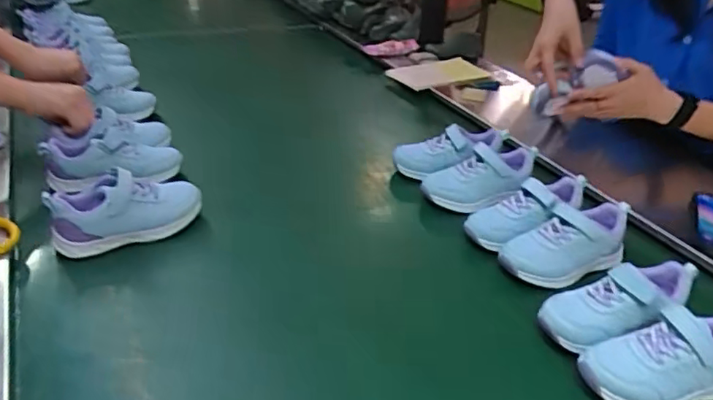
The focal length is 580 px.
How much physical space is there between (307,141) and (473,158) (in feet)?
2.87

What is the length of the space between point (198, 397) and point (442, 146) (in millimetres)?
505

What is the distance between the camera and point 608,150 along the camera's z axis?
1.09m

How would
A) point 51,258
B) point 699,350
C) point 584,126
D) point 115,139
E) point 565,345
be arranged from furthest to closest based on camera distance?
point 584,126 → point 115,139 → point 51,258 → point 565,345 → point 699,350

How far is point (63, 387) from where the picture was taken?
0.54 metres

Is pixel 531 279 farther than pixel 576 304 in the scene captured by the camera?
Yes

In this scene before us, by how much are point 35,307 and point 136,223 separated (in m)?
0.14

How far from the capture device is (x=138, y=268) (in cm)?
71.0

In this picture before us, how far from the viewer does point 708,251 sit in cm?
75.7

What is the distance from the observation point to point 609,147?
1.09m

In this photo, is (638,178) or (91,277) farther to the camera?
(638,178)

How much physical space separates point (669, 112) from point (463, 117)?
35.5 centimetres

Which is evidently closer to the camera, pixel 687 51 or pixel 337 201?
pixel 687 51

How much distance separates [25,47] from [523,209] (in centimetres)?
83.4

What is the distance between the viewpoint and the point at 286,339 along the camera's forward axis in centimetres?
69.0

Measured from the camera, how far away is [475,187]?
84.3cm

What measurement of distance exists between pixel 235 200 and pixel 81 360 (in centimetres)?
131.6

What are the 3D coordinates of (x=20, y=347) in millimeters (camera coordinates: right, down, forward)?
(-328, 145, 567)

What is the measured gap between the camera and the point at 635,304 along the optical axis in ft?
1.97

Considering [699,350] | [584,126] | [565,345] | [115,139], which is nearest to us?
[699,350]

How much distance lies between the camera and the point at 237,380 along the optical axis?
0.71m

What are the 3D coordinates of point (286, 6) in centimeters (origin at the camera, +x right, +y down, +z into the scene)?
(-22.1, -60.9, 182.1)

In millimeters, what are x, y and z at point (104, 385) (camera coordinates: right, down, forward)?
(-238, 175, 548)
